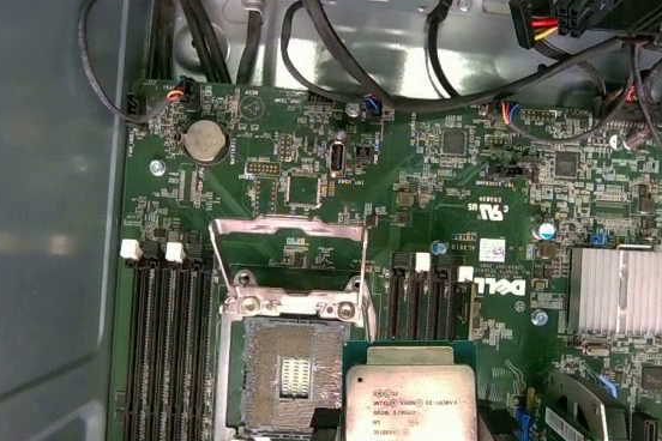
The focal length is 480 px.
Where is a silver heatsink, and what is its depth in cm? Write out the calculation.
Position in the image: (619, 285)
Opposite edges: (616, 333), (620, 249)
Apparent size = sqrt((620 - 616)^2 + (333 - 249)^2) = 84 px
Physical size: about 4.1 cm
Distance from the camera = focal length * physical size / apparent size = 480 * 4.1 / 84 = 23.4 cm
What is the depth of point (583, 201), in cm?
24.2
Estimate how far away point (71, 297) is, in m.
0.200
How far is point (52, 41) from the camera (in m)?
0.177
